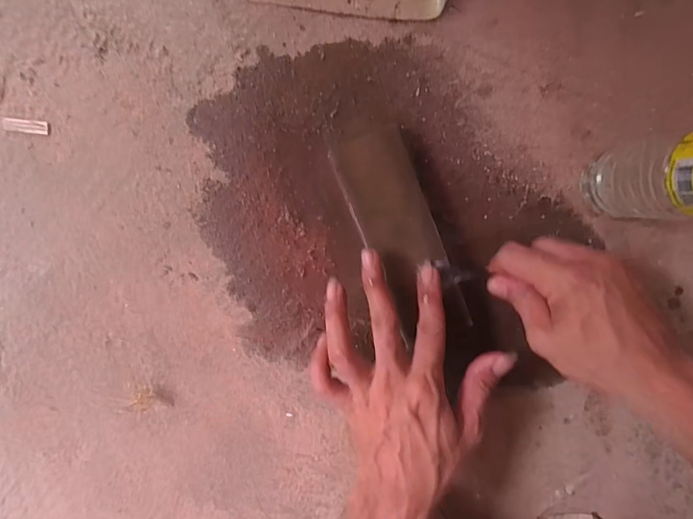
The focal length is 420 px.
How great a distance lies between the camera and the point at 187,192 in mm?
374

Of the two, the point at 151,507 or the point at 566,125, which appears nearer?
the point at 566,125

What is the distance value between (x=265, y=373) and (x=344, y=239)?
14.6 centimetres

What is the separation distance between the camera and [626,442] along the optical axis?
1.307ft

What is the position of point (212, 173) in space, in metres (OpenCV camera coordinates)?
(-0.118, -0.075, 0.371)

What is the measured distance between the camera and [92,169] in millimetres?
378

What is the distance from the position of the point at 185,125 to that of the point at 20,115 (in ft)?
0.494

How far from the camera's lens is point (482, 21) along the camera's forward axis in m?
0.349

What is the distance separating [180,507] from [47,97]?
0.407m

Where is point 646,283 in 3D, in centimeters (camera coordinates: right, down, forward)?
(26.6, 2.1, 37.5)

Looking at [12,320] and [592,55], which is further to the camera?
[12,320]

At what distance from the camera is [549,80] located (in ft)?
1.159

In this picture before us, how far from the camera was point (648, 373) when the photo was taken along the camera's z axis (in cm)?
26.0

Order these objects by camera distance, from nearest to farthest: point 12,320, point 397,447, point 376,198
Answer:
point 397,447 < point 376,198 < point 12,320

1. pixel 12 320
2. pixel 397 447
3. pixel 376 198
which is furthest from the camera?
pixel 12 320

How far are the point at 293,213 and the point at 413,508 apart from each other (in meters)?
0.250

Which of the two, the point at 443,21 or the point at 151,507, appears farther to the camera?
the point at 151,507

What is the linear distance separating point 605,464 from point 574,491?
4.1 cm

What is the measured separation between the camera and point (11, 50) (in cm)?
37.1

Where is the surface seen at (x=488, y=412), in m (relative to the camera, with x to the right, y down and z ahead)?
(0.133, 0.143, 0.396)

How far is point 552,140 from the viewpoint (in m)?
0.363

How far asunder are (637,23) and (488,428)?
37.0 cm

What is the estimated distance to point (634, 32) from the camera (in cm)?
34.6
